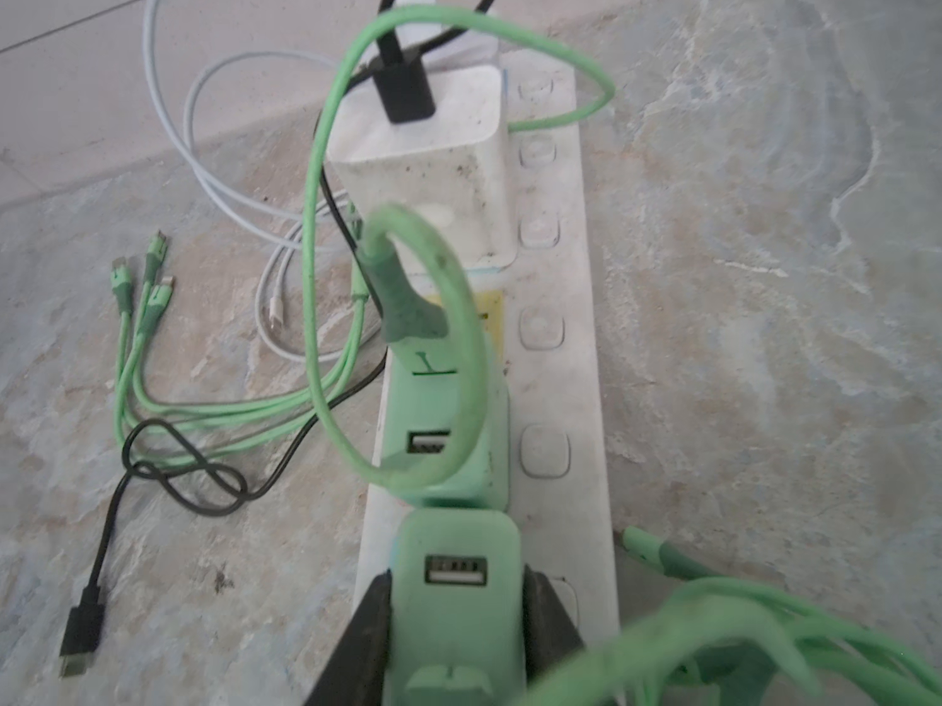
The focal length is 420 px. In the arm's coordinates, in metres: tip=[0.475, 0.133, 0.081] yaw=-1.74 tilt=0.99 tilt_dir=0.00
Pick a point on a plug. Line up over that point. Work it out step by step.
Plug: at (84, 625)
Where the gripper would land: (454, 600)
Gap right in the image: about -0.170 m
Gap up in the image: about -0.007 m
Image right, in the arm's axes = (cos(yaw), sin(yaw)) = (cos(-1.74), sin(-1.74)) = (-0.168, -0.986)
Image up, in the arm's axes = (-sin(yaw), cos(yaw)) = (0.986, -0.168)
Move = gap right * image right + gap up * image up = -0.170 * (-0.168, -0.986) + (-0.007) * (0.986, -0.168) = (0.022, 0.169) m
New position = tip + move = (0.475, 0.133) + (0.022, 0.169) = (0.497, 0.302) m
Length of the move = sqrt(0.022^2 + 0.169^2) = 0.170 m
Lined up to begin with (within 0.02 m)? 0.170 >= 0.02, so no
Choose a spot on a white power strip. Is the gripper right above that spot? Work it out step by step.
White power strip: at (559, 510)
Where the gripper would land: (454, 600)
Gap right in the image: about 0.025 m
Gap up in the image: about 0.022 m
Image right, in the arm's axes = (cos(yaw), sin(yaw)) = (cos(-1.74), sin(-1.74)) = (-0.168, -0.986)
Image up, in the arm's axes = (-sin(yaw), cos(yaw)) = (0.986, -0.168)
Move = gap right * image right + gap up * image up = 0.025 * (-0.168, -0.986) + 0.022 * (0.986, -0.168) = (0.017, -0.028) m
New position = tip + move = (0.475, 0.133) + (0.017, -0.028) = (0.492, 0.105) m
Length of the move = sqrt(0.017^2 + (-0.028)^2) = 0.033 m
Lined up (within 0.02 m)? 0.033 >= 0.02, so no
